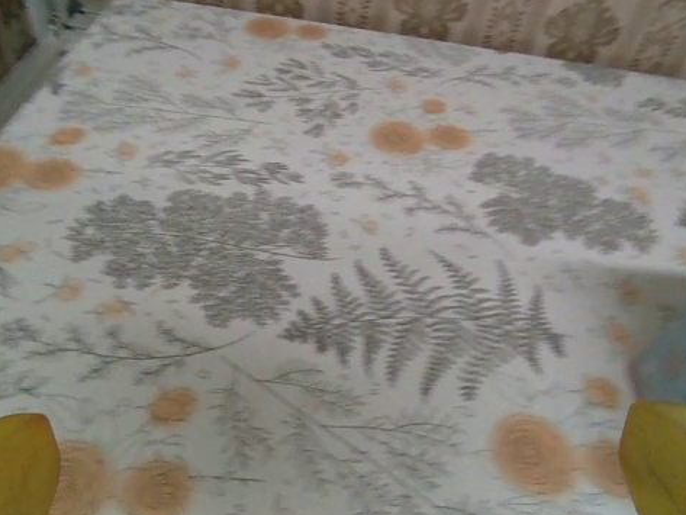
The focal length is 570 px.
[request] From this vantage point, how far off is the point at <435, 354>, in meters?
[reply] Around 0.310 meters.
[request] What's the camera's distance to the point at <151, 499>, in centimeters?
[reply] Around 24.8 centimeters.
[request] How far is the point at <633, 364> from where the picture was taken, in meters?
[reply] Somewhere near 0.320 meters.
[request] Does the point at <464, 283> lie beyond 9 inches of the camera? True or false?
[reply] True
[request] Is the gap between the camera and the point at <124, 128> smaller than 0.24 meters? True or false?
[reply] False
